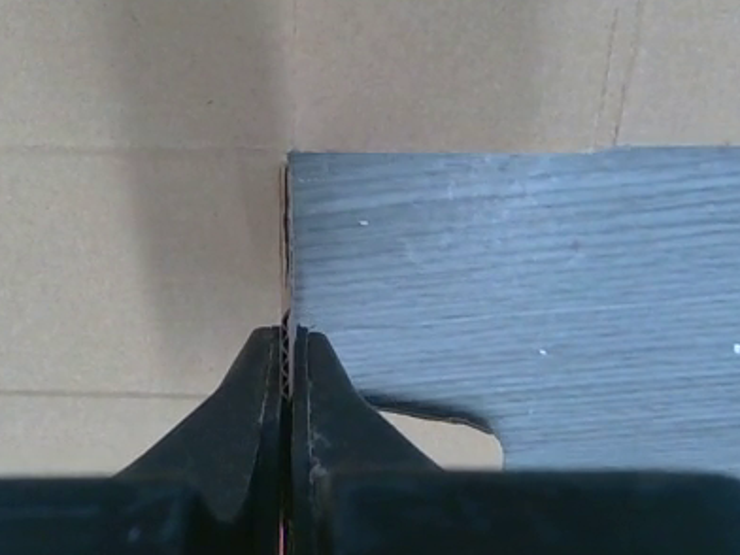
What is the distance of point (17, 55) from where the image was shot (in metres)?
0.14

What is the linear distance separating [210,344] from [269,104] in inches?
2.33

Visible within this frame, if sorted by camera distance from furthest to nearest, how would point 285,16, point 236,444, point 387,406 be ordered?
point 387,406
point 285,16
point 236,444

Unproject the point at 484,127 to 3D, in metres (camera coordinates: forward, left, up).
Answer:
(0.155, -0.023, 0.031)

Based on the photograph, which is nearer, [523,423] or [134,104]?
[134,104]

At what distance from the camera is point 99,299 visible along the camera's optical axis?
0.17 m

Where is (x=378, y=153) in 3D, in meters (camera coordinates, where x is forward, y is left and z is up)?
(0.157, -0.002, 0.026)

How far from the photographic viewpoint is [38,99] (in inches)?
5.63

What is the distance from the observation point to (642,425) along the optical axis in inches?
7.80

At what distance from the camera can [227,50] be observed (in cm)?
14.3

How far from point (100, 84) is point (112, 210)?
2.8 cm

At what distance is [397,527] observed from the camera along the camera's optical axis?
34 millimetres

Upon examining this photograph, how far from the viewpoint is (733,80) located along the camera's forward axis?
0.15 meters

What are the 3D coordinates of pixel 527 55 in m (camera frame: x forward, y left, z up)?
(0.149, -0.031, 0.044)

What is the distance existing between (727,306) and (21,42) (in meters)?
0.17

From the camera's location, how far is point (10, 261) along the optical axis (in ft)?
0.52

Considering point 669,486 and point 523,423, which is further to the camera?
point 523,423

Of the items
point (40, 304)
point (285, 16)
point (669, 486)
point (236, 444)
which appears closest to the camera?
point (669, 486)

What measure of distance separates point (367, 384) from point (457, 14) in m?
0.09

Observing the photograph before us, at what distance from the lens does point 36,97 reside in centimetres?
14.3

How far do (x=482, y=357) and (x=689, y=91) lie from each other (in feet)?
0.24

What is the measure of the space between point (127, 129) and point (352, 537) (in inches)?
5.17

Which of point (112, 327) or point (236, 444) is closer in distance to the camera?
point (236, 444)
